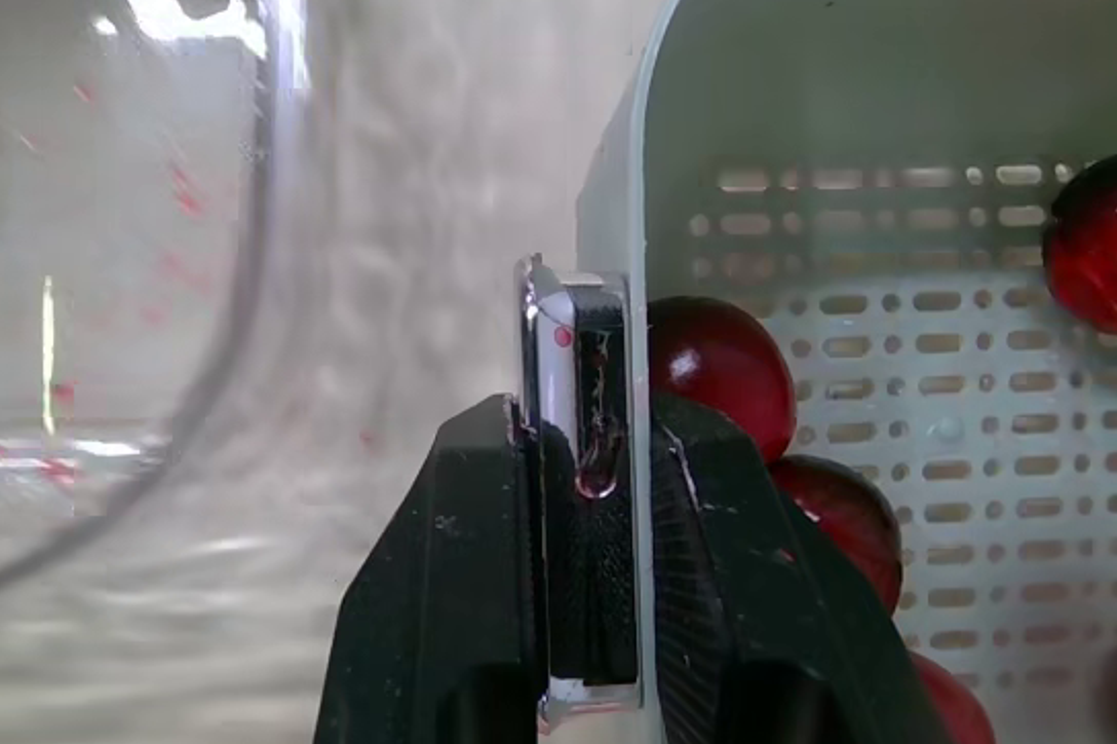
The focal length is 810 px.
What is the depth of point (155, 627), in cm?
13.6
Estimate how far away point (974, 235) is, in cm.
14.3
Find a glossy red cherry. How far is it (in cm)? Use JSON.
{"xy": [851, 510], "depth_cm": 12.6}
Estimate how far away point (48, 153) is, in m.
0.145
